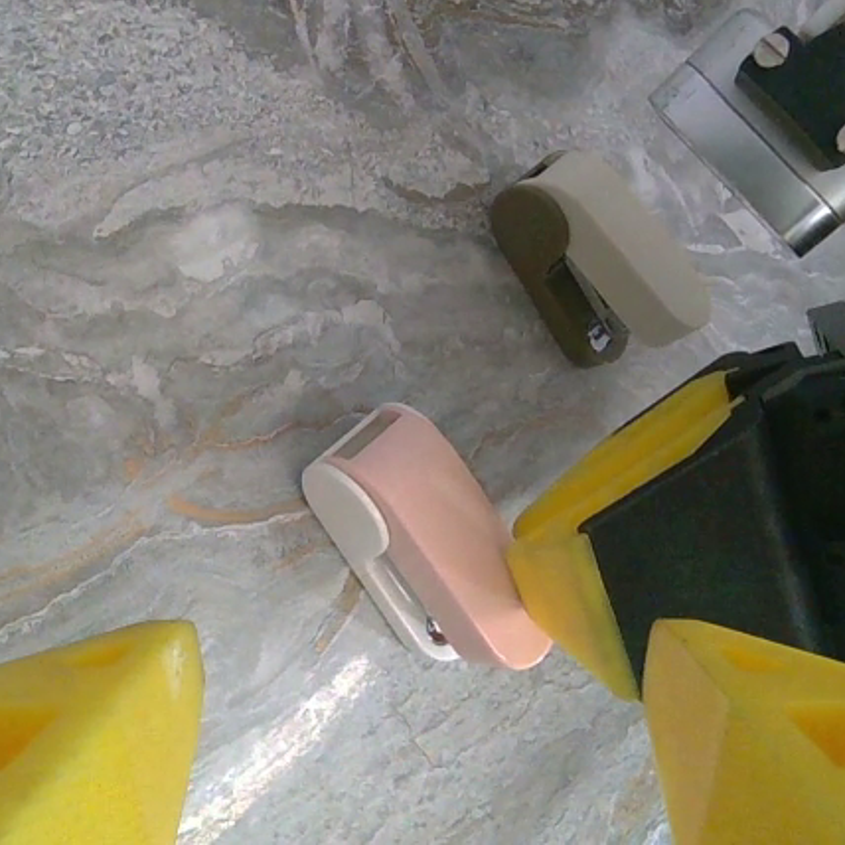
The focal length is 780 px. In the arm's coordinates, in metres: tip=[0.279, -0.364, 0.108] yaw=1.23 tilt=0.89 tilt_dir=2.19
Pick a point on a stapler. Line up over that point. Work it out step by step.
Stapler: at (391, 490)
Going straight down, the gripper lands at: (179, 621)
Offset right in the image ≈ 0.034 m
Offset up in the image ≈ 0.027 m
Image right, in the arm's axes = (cos(yaw), sin(yaw)) = (cos(1.23), sin(1.23)) = (0.334, 0.942)
Image up, in the arm's axes = (-sin(yaw), cos(yaw)) = (-0.942, 0.334)
Move = offset right × image right + offset up × image up = 0.034 × (0.334, 0.942) + 0.027 × (-0.942, 0.334) = (-0.014, 0.041) m
New position = tip + move = (0.279, -0.364) + (-0.014, 0.041) = (0.265, -0.323) m
Distance to move = √((-0.014)² + 0.041²) = 0.043 m
Lined up to begin with (within 0.02 m)? 0.043 ≥ 0.02, so no
